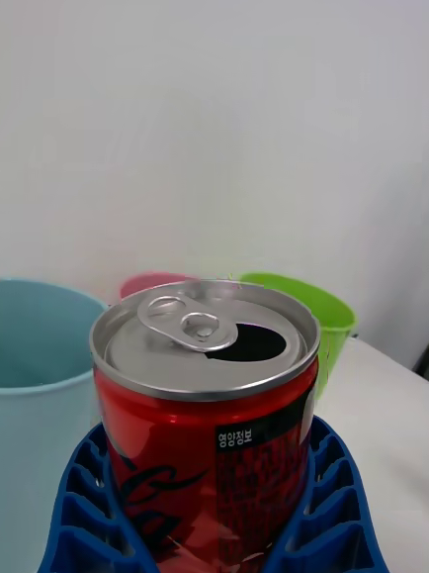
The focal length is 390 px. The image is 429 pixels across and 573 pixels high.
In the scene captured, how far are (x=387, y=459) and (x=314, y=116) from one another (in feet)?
1.806

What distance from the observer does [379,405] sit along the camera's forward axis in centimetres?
75.5

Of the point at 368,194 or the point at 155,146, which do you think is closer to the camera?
the point at 155,146

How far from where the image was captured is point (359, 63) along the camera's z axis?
1.977 feet

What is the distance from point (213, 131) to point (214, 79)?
0.059 m

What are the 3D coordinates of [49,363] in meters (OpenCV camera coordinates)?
(-0.164, 0.077, 0.385)

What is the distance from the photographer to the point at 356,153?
692 mm

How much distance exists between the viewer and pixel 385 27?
60.0cm

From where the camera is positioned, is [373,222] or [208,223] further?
[373,222]

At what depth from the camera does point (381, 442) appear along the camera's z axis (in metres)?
0.648

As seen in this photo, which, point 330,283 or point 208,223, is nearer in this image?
point 208,223

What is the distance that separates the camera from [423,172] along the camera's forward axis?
859mm

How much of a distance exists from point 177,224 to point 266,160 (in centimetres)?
16.8

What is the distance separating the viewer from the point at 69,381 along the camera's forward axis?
25.6cm

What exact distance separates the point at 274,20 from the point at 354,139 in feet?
0.850

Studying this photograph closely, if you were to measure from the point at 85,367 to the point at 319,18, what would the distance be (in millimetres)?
539

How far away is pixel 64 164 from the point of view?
420mm

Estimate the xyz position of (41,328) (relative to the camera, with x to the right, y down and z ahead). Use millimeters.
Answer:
(-168, 40, 374)

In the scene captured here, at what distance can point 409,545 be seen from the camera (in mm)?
469

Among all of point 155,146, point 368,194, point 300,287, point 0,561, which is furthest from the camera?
point 368,194

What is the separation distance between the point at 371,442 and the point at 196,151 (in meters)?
0.537

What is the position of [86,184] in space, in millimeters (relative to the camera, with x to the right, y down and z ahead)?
(-145, -115, 440)

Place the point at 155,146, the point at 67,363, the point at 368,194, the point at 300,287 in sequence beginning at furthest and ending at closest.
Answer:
the point at 368,194
the point at 300,287
the point at 155,146
the point at 67,363
